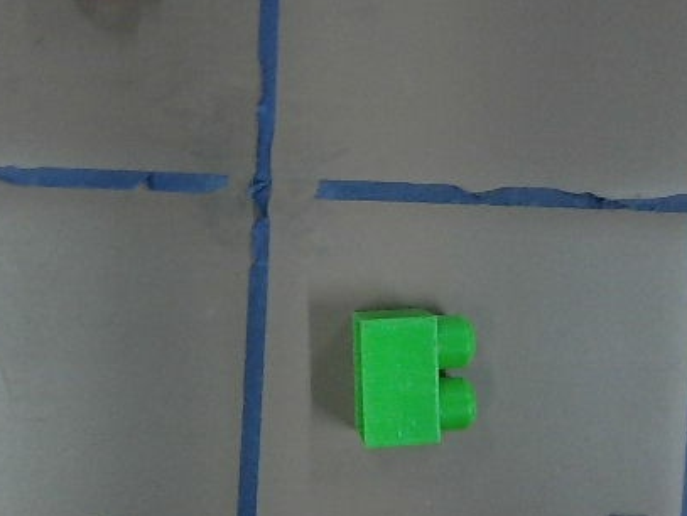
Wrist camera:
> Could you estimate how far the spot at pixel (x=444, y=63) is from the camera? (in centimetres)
40.6 centimetres
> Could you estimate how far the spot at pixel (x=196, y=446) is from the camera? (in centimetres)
40.4 centimetres
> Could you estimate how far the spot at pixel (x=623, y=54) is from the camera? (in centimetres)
41.6 centimetres
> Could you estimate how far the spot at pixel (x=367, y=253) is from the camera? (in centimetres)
40.8 centimetres
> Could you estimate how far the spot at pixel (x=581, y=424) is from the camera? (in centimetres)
42.7 centimetres
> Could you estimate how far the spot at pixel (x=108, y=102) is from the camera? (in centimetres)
38.8 centimetres
